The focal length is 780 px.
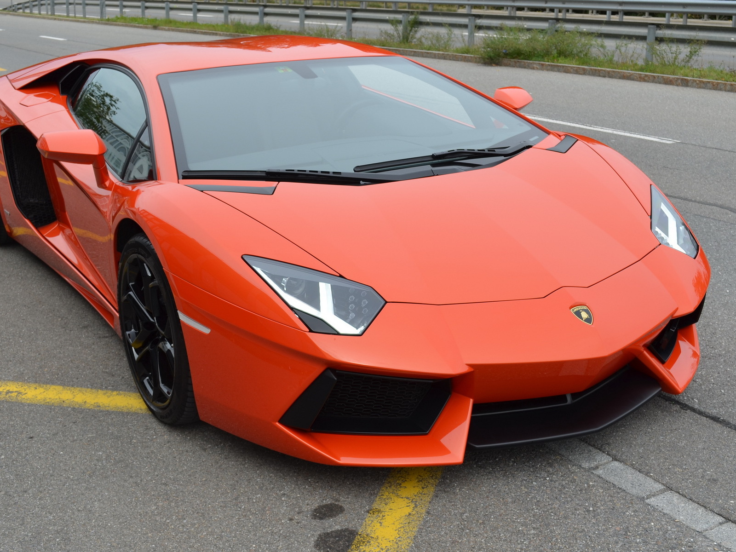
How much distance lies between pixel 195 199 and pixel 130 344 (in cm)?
70

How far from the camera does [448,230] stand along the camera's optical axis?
2.55 meters

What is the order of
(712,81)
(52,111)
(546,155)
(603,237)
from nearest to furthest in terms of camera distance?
1. (603,237)
2. (546,155)
3. (52,111)
4. (712,81)

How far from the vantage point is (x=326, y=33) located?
18542 millimetres

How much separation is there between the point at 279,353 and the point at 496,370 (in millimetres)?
608

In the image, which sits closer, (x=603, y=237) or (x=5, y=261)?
(x=603, y=237)

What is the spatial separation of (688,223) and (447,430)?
10.8ft

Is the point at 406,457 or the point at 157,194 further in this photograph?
the point at 157,194

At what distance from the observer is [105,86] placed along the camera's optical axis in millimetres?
3617

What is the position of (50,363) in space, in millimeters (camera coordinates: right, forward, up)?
(-1356, 3308, -372)

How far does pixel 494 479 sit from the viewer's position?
2.39 metres

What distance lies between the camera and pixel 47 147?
295 centimetres

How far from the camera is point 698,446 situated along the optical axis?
100 inches

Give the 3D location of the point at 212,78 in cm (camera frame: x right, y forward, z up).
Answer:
(-64, 321, 81)

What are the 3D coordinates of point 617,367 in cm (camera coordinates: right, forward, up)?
(76, 241, -28)

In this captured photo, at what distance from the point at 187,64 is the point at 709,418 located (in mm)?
2444

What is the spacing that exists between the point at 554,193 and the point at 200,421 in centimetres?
151

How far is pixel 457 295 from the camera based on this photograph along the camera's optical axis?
2.31m

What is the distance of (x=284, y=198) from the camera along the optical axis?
2624mm

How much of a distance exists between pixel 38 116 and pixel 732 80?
9.32 metres

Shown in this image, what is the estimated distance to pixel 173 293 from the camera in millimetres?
2516

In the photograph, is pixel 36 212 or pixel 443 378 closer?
pixel 443 378

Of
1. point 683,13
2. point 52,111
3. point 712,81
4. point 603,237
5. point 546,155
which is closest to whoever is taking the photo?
point 603,237
